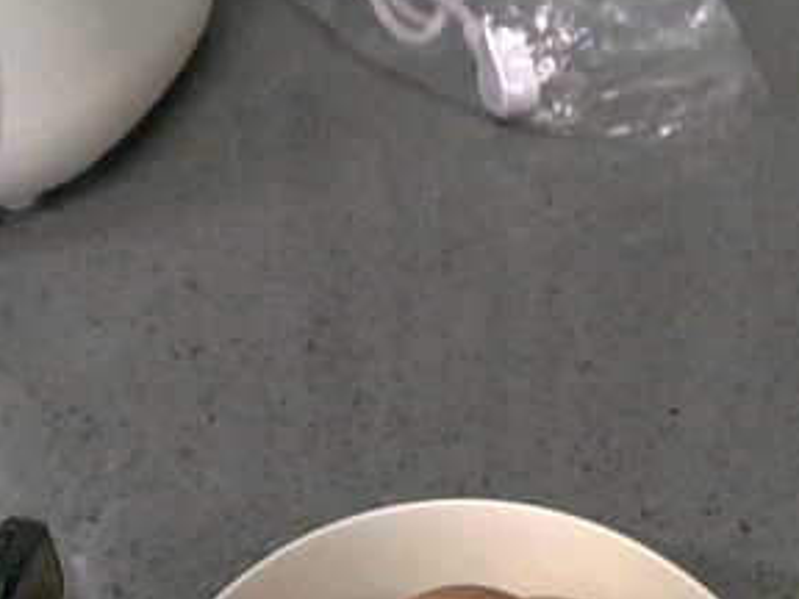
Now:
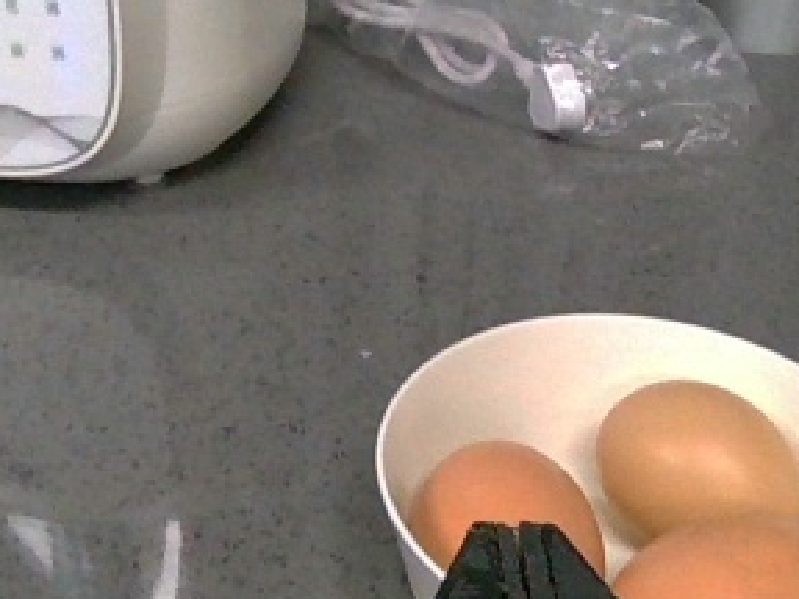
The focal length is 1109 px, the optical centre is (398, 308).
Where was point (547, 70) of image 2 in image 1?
[495, 42]
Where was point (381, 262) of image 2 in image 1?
[269, 322]
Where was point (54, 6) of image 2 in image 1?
out of view
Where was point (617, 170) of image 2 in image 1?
[575, 167]
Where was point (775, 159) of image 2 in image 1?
[770, 144]
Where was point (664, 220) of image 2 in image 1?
[621, 246]
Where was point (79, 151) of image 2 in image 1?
out of view
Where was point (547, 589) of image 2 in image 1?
on the gripper
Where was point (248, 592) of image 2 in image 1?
out of view
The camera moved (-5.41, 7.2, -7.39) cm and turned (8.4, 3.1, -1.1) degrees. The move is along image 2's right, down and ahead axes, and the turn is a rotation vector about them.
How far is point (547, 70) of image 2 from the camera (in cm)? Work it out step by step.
In image 1: (495, 42)
Lens distortion: small
With the camera's turn undone = (495, 42) rotated by (-8.4, -3.1, 1.1) degrees = (437, 211)
Shift in y = 211 − 70 = 141 px
Pixels from centre = 211 − 308 = -97 px
Depth = (focal length × move down − pixels from centre × move ahead) / shift = (1109 × 7.2 − (-97) × (-7.39)) / 141 = (7984.8 − 716.83) / 141 = 7267.97 / 141 = 51.5 cm
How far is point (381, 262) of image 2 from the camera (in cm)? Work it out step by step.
In image 1: (269, 322)
Lens distortion: small
With the camera's turn undone = (269, 322) rotated by (-8.4, -3.1, 1.1) degrees = (204, 484)
Shift in y = 484 − 262 = 222 px
Pixels from centre = 484 − 308 = 176 px
Depth = (focal length × move down − pixels from centre × move ahead) / shift = (1109 × 7.2 − 176 × (-7.39)) / 222 = (7984.8 − (-1300.64)) / 222 = 9285.44 / 222 = 41.8 cm
